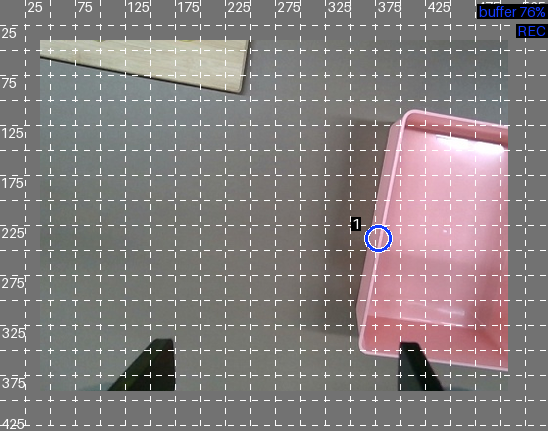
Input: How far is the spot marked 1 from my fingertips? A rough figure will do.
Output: 35 centimeters
